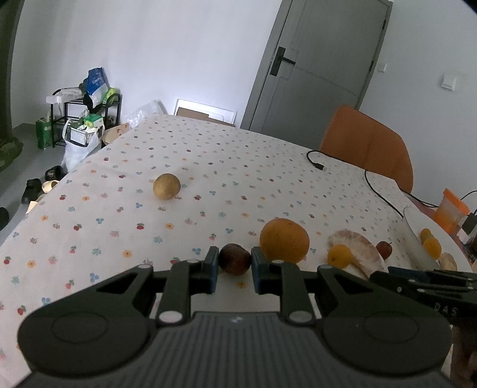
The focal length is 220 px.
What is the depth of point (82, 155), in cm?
122.8
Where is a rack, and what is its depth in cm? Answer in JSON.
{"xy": [119, 108], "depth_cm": 152.2}
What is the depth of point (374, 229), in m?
0.289
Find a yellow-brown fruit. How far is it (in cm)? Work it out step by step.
Location: (167, 186)
Opposite edges: (157, 177), (175, 196)
Span in the image = √((175 − 157)² + (196 − 177)²) = 26 px
Actual span ≈ 2.6 cm
Distance from the camera = focal length × actual span / span in the image = 220 × 2.6 / 26 = 22.0 cm
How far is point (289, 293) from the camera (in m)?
0.076
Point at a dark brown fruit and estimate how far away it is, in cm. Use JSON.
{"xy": [235, 264], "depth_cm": 14.4}
